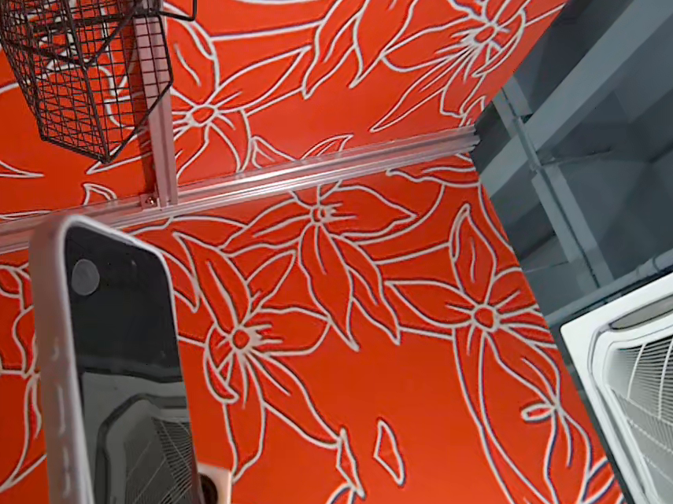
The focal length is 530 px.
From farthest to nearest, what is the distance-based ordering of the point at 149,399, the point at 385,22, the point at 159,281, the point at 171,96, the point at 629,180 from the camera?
the point at 629,180 > the point at 385,22 > the point at 171,96 > the point at 159,281 > the point at 149,399

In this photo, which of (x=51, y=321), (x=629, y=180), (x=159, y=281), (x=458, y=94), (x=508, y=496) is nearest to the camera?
(x=51, y=321)

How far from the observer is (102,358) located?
134mm

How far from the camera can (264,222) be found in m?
0.887

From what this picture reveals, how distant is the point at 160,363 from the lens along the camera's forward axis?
16.5 centimetres

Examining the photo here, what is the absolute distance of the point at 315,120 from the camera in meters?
0.825

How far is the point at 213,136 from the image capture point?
76.0 cm

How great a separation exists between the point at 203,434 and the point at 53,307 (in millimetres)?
666

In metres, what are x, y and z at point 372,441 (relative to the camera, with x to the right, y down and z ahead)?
(0.047, 0.260, 0.792)

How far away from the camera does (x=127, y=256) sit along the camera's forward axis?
0.529ft

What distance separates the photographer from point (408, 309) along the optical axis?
2.904 ft

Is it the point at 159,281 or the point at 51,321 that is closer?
the point at 51,321

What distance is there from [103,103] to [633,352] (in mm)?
2199

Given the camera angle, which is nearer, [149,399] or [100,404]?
[100,404]

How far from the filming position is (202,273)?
82.8 centimetres

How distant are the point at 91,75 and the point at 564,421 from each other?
2.619 ft

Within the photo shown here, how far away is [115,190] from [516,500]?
0.728m

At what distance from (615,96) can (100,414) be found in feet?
10.131

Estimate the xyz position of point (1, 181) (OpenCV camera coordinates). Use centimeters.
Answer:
(-46.5, -9.6, 66.2)

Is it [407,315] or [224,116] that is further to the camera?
[407,315]

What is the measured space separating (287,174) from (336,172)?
0.086m

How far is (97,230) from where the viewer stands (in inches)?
5.80

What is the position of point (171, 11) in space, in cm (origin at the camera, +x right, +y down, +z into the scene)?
(-17.3, -23.3, 54.0)
